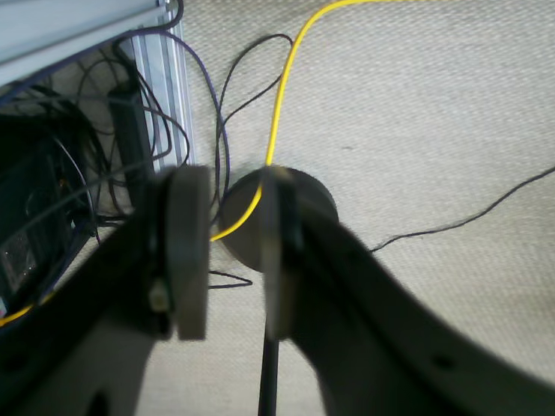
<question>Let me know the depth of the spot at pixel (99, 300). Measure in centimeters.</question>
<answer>7.0cm</answer>
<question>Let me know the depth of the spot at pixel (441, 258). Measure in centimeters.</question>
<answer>78.0cm</answer>
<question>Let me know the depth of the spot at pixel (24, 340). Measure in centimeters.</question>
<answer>5.8cm</answer>
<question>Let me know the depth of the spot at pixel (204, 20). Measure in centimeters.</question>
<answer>57.4cm</answer>
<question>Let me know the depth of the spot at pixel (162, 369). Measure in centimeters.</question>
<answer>98.2cm</answer>
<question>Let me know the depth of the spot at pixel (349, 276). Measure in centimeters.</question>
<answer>7.8cm</answer>
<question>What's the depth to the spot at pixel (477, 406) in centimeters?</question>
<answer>5.0cm</answer>
